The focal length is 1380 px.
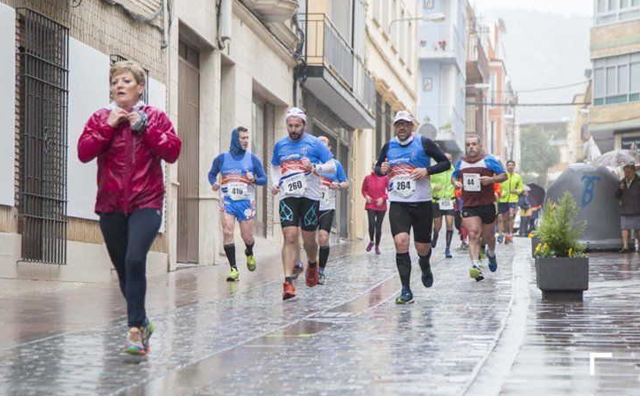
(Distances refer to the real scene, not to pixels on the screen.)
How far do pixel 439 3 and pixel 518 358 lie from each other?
62925 millimetres

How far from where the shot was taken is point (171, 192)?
19368 millimetres

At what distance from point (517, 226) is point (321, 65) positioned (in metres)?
34.5

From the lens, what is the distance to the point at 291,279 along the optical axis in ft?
43.3

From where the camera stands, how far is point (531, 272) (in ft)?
59.1

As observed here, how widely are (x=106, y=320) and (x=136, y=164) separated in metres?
3.03

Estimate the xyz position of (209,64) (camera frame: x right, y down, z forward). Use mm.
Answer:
(-1790, -2161, 22289)

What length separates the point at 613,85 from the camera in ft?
182

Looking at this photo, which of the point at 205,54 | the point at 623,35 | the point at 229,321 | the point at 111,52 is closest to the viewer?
the point at 229,321

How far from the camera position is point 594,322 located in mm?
10701

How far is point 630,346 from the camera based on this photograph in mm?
8823

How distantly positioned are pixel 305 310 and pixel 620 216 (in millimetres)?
15317

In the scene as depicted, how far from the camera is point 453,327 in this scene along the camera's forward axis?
10.1m

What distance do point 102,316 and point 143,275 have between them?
3.34 metres

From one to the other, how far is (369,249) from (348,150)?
14116 millimetres

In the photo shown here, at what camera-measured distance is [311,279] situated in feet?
47.3

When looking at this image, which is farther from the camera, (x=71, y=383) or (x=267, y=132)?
(x=267, y=132)

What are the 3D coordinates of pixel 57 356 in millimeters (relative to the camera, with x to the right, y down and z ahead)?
(-1581, 957, 8295)

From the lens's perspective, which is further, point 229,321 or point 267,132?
point 267,132

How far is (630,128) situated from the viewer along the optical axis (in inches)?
2161

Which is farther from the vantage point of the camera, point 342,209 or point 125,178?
point 342,209

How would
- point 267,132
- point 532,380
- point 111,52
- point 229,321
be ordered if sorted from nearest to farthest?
point 532,380 < point 229,321 < point 111,52 < point 267,132

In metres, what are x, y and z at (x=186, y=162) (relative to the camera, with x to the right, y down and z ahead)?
(-2.07, -0.56, 21.50)
